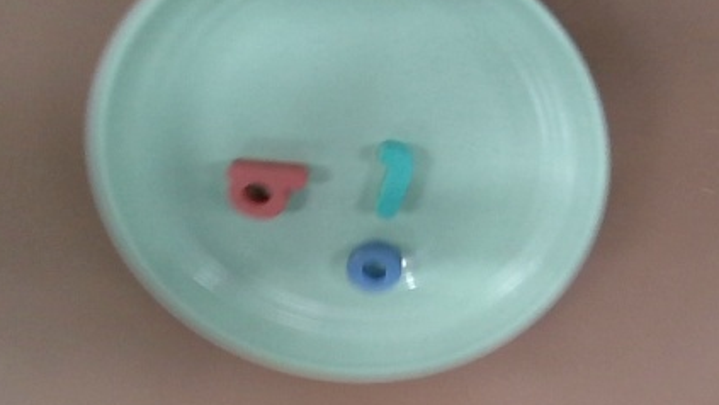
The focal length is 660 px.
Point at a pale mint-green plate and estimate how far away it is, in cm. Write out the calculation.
Position in the image: (189, 33)
Opposite edges: (87, 151), (609, 151)
Span in pixels = 609 - 87 = 522 px
Physical span ≈ 19.6 cm
Distance from the camera = focal length · physical span / span in pixels = 660 · 19.6 / 522 = 24.8 cm
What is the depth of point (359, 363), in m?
0.312
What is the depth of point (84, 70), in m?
0.254
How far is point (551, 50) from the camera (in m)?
0.237
